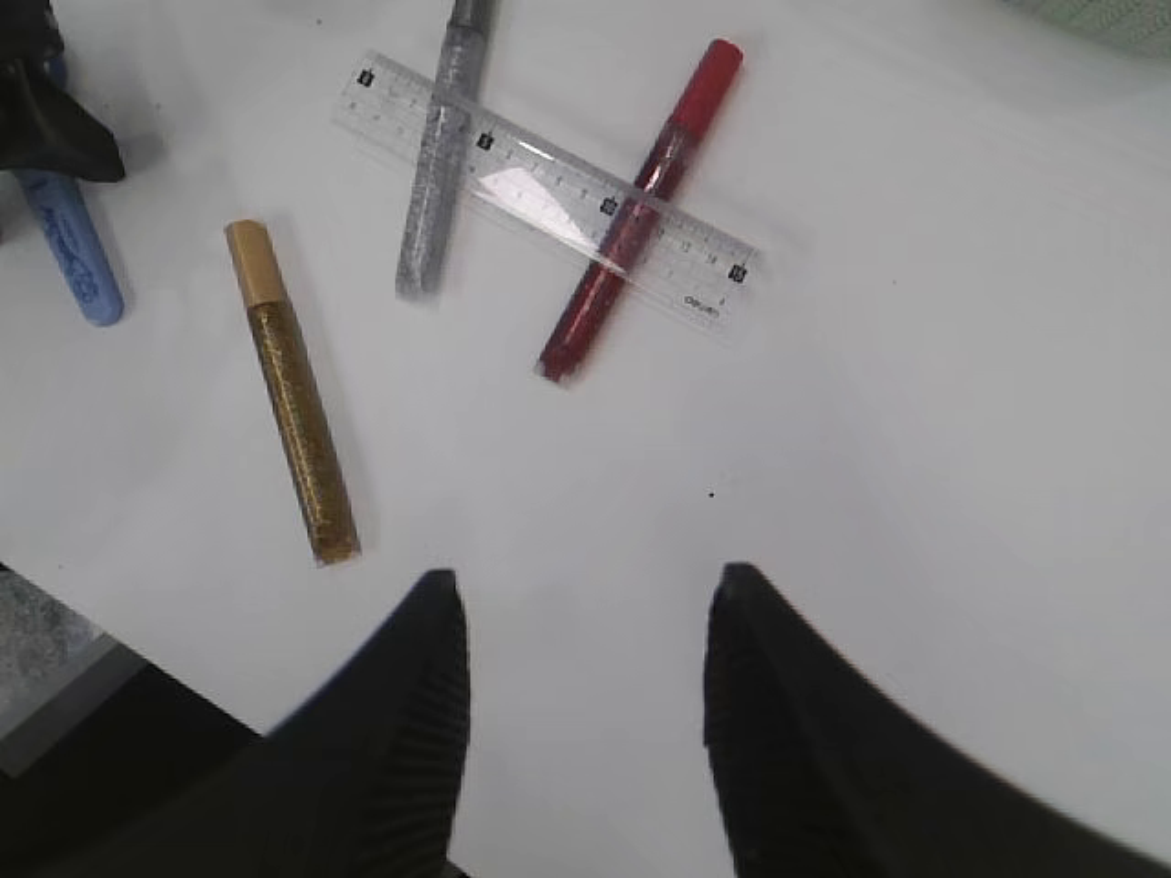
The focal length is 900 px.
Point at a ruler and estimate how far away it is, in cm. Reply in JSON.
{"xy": [692, 273], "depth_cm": 30.4}
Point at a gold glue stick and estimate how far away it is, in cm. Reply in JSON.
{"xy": [279, 339], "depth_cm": 32.8}
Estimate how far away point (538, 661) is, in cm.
32.2
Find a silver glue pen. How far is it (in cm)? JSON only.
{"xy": [465, 44], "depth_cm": 32.0}
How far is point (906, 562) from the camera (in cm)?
30.3
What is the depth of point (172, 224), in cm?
34.9
